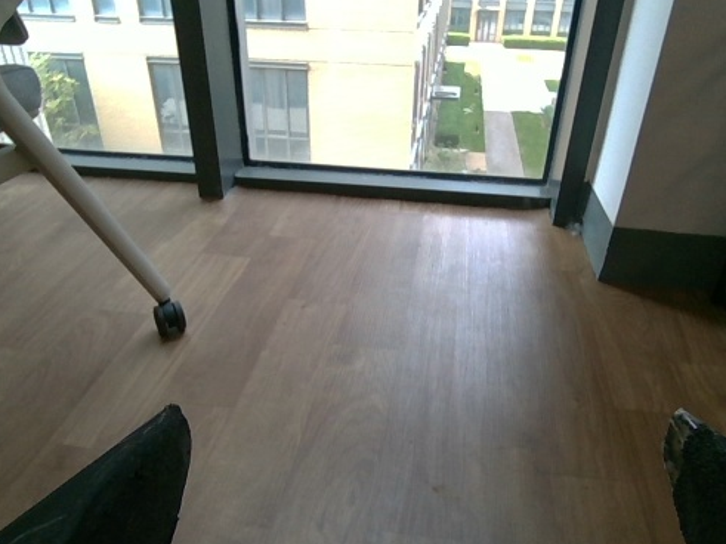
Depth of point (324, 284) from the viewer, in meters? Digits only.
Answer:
1.070
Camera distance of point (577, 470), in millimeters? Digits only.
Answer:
696
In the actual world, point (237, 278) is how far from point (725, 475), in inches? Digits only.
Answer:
41.1
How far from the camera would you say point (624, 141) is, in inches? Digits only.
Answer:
42.6
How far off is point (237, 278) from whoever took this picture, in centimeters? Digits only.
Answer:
108.6
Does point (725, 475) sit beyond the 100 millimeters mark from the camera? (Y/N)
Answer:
N.
